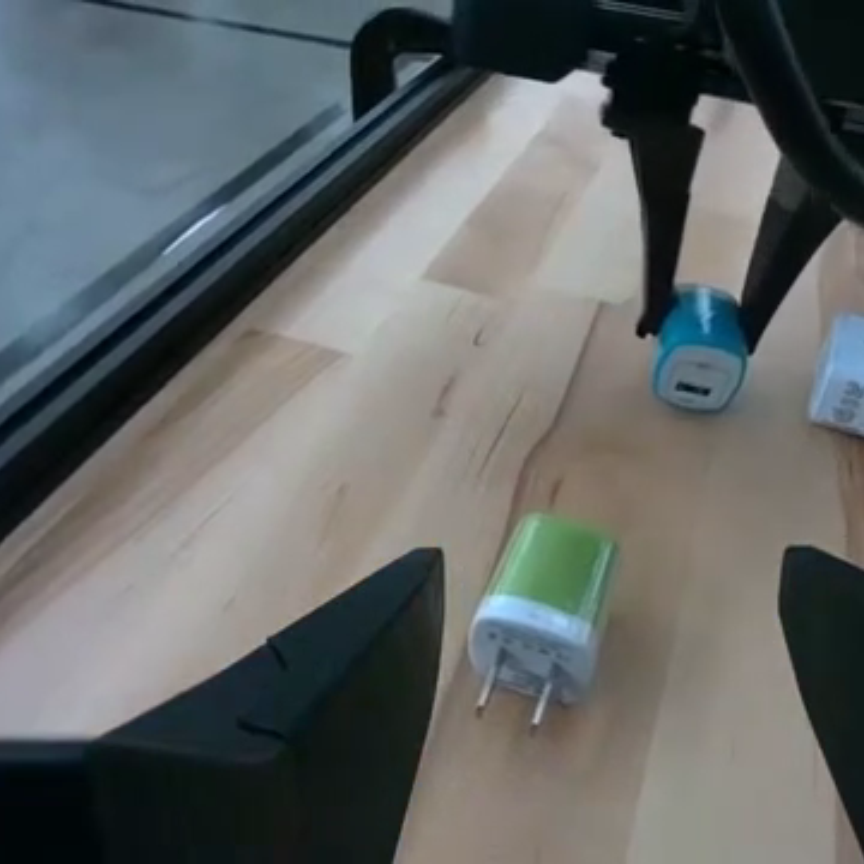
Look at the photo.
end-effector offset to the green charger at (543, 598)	Left by 1.2 cm, down by 3.8 cm, forward by 5.5 cm.
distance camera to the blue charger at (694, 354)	25.1 cm.
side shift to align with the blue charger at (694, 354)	Right by 3.6 cm.
